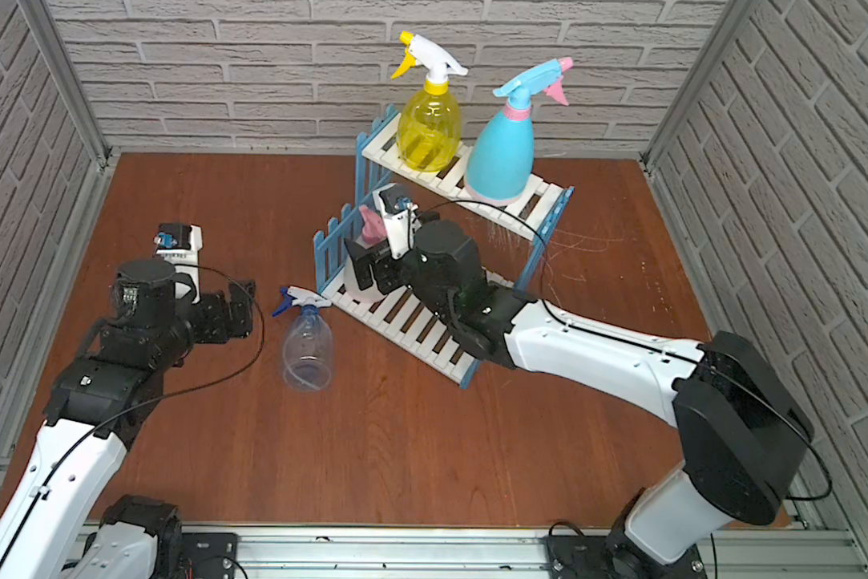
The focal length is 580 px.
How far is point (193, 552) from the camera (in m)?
0.759
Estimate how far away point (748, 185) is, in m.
0.982
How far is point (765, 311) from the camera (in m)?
0.936
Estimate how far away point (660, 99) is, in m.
1.157
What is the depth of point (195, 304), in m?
0.670
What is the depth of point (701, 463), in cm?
46.9
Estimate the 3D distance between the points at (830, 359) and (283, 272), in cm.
83.0
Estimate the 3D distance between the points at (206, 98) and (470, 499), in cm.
84.8
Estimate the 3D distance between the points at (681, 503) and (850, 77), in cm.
62.2
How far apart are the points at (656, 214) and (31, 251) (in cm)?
117.0
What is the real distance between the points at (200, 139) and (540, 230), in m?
0.770
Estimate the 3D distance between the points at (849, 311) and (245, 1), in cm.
100.6
